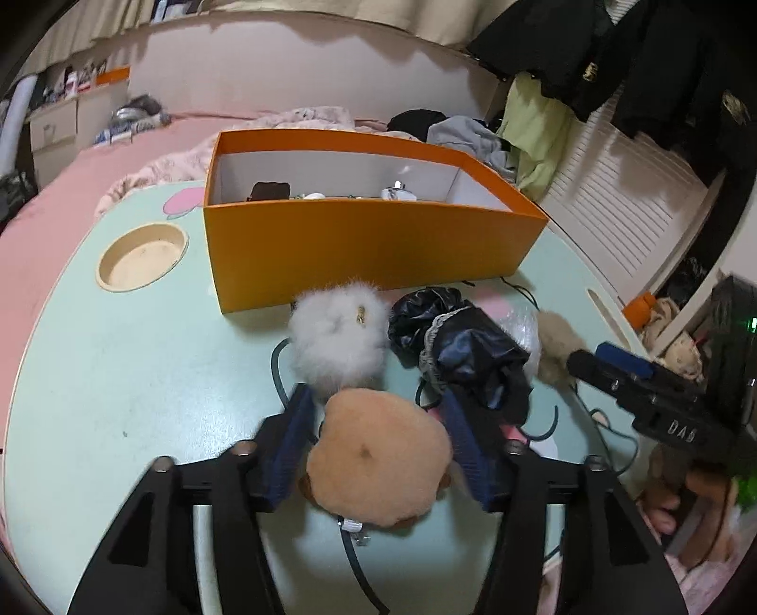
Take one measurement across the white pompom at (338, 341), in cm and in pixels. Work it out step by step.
True size: about 4.4 cm
Edge pixels: (291, 351), (387, 331)
Size in pixels = sqrt((387 - 291)^2 + (351 - 331)^2) = 98 px
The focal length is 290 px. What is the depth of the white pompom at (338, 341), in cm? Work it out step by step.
Distance = focal length * true size / size in pixels = 290 * 4.4 / 98 = 13.0 cm
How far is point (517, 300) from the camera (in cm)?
22.7
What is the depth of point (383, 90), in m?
1.057
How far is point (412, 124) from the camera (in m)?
1.083
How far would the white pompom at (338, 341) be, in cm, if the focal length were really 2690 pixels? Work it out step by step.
Distance = focal length * true size / size in pixels = 2690 * 4.4 / 98 = 120.8 cm
